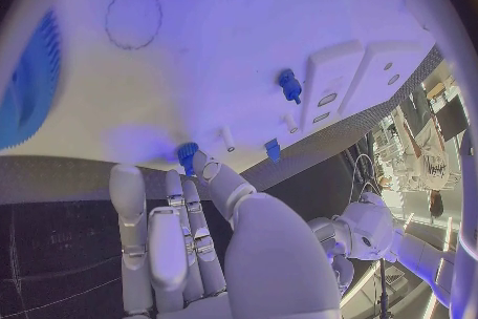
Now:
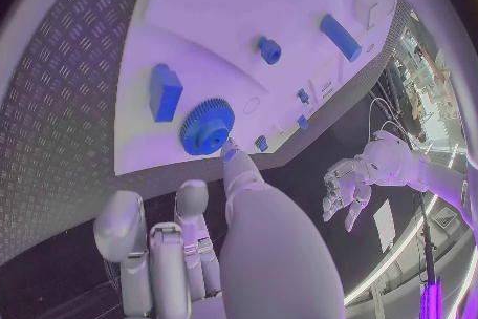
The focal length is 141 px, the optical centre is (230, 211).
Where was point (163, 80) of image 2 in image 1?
moved
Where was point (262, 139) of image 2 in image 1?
[193, 149]
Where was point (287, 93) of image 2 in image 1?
[260, 57]
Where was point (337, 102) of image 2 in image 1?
[318, 143]
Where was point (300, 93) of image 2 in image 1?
[286, 78]
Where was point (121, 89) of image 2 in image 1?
moved
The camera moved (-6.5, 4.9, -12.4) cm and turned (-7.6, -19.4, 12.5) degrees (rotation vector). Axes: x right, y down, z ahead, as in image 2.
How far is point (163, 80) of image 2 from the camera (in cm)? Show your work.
In image 1: it moved, so can't triangulate
Estimated depth: about 5.9 cm
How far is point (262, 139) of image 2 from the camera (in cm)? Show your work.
In image 1: (193, 149)
Lens distortion: too large to triangulate
Estimated depth: about 25.1 cm
